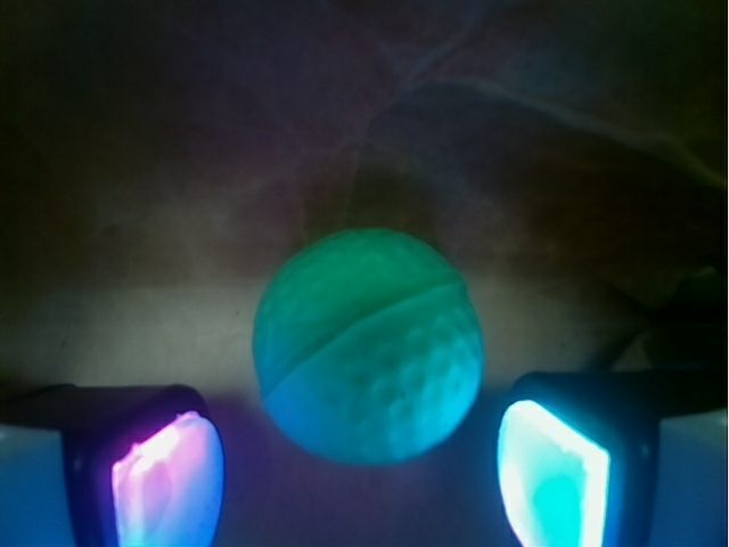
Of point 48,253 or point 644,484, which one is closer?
point 644,484

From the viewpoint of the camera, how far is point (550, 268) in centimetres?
8.8

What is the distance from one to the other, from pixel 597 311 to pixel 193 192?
100 mm

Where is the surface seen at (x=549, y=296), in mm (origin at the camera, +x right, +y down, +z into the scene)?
(50, 4, 91)

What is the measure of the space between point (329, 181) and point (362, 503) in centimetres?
7.2

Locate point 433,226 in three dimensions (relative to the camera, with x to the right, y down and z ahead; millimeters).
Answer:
(19, -12, 84)

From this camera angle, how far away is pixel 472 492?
3.31 inches

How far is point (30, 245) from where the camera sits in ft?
0.245

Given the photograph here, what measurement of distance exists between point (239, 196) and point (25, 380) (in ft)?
0.205

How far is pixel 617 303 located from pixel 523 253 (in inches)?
1.19

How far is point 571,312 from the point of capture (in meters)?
0.091

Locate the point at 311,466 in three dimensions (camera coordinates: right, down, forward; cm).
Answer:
(-0.8, 4.1, 8.2)

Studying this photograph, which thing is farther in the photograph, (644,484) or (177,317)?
(177,317)

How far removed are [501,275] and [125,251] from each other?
85 millimetres

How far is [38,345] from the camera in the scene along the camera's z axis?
0.077 meters

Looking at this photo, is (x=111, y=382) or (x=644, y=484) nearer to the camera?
(x=644, y=484)

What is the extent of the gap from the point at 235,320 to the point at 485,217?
0.061 m

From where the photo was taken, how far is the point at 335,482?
0.269 feet

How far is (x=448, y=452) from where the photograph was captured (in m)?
0.084

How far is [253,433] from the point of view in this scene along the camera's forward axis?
8.1 cm

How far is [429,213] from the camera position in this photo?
0.083 meters
